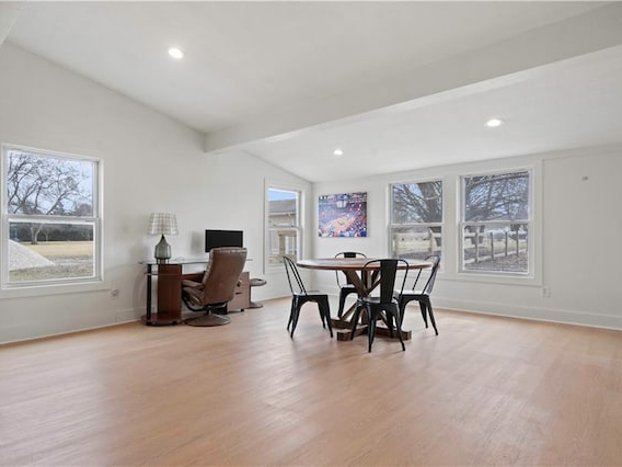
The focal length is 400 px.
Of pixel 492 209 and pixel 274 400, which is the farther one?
pixel 492 209

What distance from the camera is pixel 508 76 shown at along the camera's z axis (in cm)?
319

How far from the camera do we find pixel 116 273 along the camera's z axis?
4.95 metres

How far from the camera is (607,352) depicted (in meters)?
3.81

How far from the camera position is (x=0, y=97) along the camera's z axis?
13.3ft

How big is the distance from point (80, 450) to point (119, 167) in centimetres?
375

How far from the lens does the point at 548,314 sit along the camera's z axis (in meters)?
5.27

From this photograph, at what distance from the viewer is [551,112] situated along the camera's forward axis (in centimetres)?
425

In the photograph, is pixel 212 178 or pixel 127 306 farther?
pixel 212 178

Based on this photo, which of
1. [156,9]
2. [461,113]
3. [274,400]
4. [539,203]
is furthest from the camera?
[539,203]

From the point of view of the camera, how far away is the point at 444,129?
491cm

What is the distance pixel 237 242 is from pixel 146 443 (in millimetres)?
4239

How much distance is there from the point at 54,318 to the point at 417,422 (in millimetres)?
4062

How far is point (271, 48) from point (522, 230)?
4.13m

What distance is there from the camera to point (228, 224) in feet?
20.6

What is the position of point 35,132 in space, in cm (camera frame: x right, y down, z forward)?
(-299, -110, 429)

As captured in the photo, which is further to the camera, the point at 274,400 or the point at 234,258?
the point at 234,258

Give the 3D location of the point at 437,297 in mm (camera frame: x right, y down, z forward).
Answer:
(1928, 978, 6216)

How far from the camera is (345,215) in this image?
7376 millimetres

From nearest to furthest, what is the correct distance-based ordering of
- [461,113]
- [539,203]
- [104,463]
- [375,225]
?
1. [104,463]
2. [461,113]
3. [539,203]
4. [375,225]

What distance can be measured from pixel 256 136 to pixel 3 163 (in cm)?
276

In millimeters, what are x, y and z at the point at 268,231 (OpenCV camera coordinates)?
(-731, -29, 6939)

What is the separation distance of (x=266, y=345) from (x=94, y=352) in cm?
160
